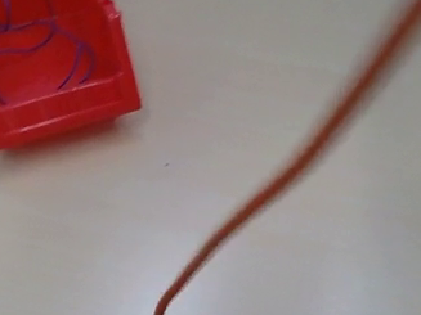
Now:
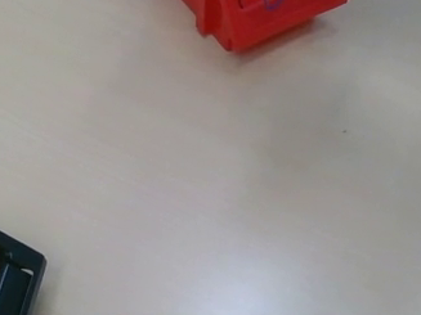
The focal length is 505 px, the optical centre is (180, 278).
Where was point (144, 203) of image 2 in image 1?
out of view
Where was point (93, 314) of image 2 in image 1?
out of view
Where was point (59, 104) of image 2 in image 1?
out of view
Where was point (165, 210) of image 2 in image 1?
out of view
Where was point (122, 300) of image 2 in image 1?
out of view
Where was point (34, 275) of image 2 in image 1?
out of view
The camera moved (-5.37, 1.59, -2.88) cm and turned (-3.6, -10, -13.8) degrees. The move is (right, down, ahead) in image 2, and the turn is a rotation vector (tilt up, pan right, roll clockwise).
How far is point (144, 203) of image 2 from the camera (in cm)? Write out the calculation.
In image 1: out of view, so can't triangulate
Depth ≈ 38.2 cm
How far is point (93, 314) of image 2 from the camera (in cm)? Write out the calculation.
In image 1: out of view, so can't triangulate
Depth ≈ 34.4 cm
